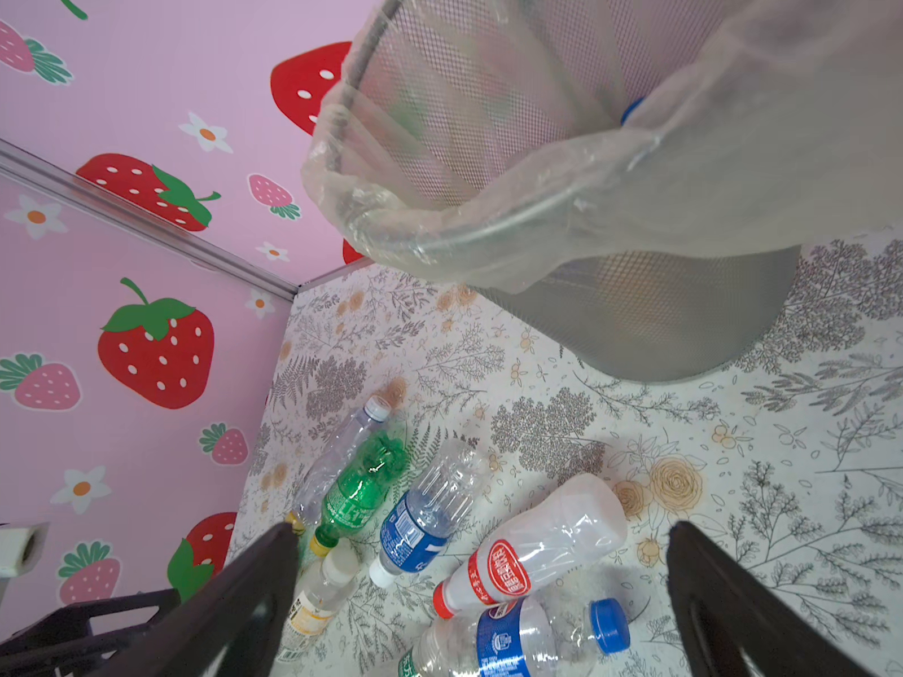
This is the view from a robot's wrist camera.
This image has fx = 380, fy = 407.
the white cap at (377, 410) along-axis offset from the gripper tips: 34.3 centimetres
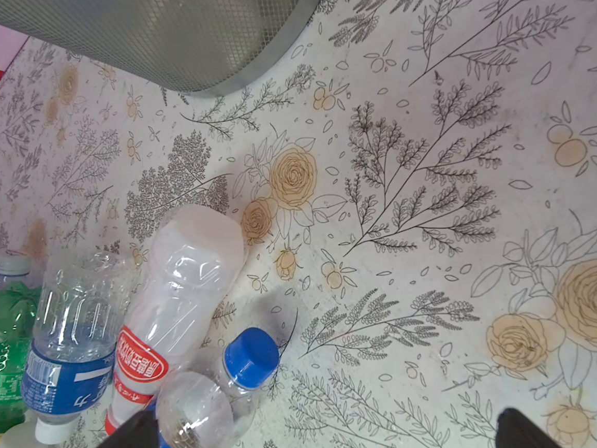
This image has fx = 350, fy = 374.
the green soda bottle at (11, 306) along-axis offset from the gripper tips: 21.4 centimetres
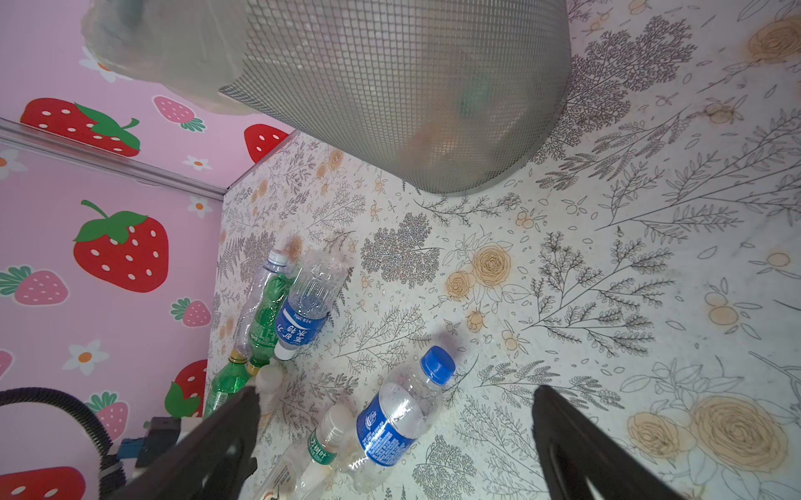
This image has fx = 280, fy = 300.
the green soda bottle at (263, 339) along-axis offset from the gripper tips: 27.2 centimetres
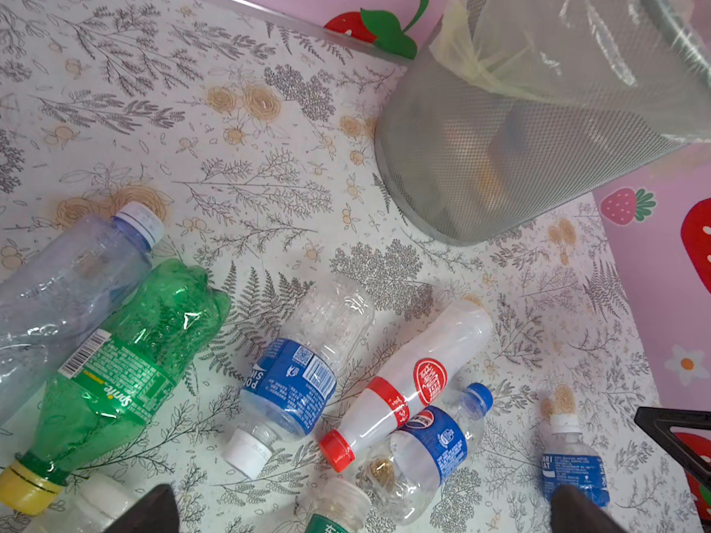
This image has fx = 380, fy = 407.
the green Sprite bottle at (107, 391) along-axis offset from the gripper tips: 11.8 centimetres
